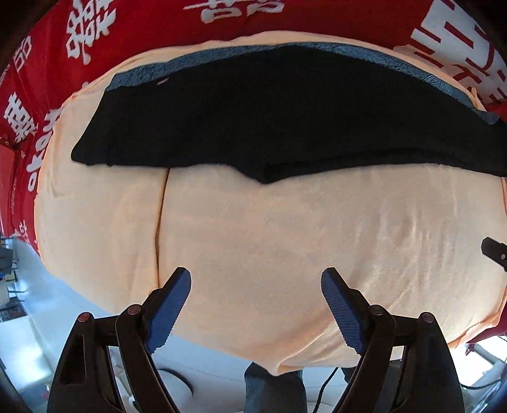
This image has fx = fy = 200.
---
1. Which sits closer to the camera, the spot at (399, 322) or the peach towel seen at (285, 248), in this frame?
The spot at (399, 322)
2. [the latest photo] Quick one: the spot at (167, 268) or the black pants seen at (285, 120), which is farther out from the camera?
The spot at (167, 268)
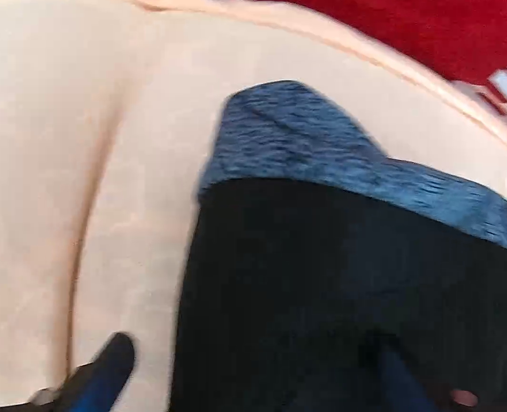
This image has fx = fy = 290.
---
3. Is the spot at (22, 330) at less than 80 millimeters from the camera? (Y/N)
N
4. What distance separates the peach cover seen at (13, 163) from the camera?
Approximately 131 millimeters
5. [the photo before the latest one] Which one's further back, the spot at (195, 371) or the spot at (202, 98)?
The spot at (195, 371)
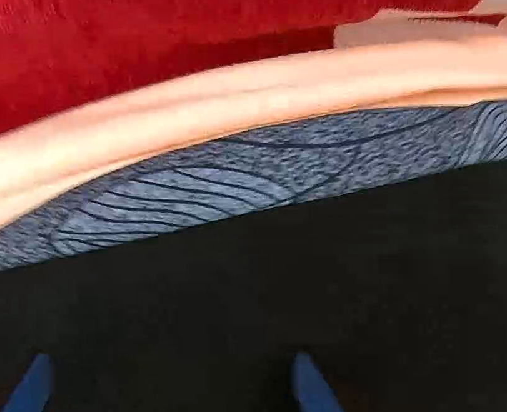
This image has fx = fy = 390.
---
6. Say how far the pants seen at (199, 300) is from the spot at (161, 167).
Approximately 47 millimeters
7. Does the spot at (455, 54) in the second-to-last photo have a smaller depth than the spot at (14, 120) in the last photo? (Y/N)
N
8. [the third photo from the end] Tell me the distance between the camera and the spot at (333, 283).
Approximately 88 millimeters
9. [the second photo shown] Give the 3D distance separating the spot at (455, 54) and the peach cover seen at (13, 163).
Approximately 395 millimeters
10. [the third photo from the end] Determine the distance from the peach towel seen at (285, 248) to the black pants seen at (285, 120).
Approximately 124 millimeters
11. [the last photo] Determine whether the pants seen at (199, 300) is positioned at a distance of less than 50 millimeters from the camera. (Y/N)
N
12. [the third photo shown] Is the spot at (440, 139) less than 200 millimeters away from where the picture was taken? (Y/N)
Y
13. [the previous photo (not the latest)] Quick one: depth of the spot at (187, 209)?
Approximately 167 millimeters
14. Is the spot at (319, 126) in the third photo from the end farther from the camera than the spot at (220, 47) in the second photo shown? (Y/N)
N
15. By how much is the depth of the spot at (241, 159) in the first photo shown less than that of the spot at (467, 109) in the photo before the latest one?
94 millimeters
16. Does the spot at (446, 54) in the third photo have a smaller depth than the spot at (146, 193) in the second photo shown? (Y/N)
N
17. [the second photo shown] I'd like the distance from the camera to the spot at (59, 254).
Approximately 134 millimeters
